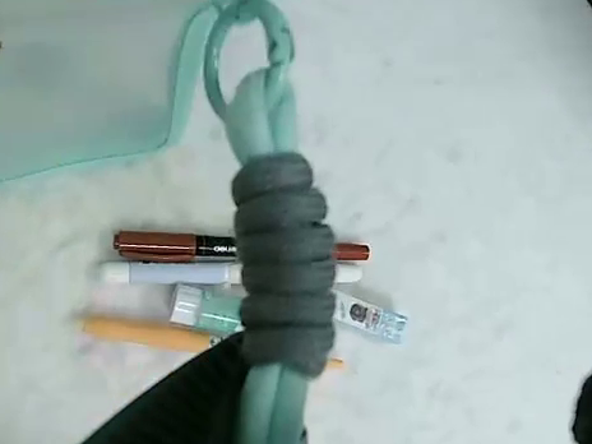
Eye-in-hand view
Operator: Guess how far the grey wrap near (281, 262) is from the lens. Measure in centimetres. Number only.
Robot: 11.3
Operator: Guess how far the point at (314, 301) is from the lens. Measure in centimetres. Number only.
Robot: 11.3
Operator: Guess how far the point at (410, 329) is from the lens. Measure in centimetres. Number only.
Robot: 35.3
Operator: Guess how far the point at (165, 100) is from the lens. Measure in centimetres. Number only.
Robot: 32.4
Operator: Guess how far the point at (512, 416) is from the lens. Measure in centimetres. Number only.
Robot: 36.8
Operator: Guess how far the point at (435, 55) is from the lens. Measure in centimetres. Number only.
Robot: 38.3
